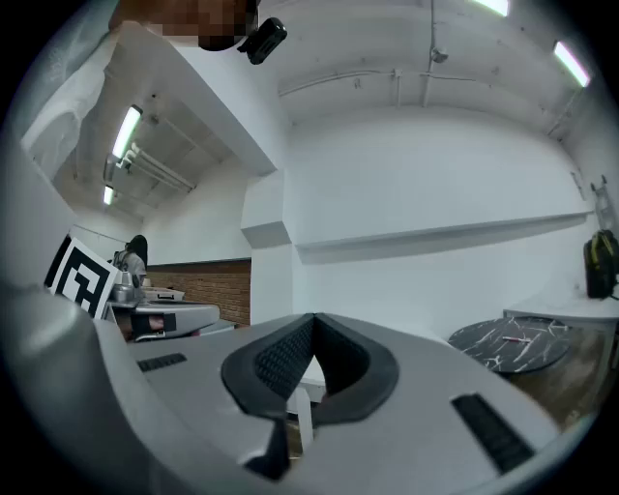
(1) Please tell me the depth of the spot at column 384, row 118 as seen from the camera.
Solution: 119.5 centimeters
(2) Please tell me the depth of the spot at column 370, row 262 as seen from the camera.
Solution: 109.3 centimeters
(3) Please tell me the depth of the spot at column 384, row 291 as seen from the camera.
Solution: 101.2 centimeters
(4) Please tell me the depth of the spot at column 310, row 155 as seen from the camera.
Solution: 133.9 centimeters
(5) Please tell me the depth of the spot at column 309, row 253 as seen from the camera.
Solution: 127.4 centimeters
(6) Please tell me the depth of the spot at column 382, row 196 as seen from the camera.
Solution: 101.5 centimeters
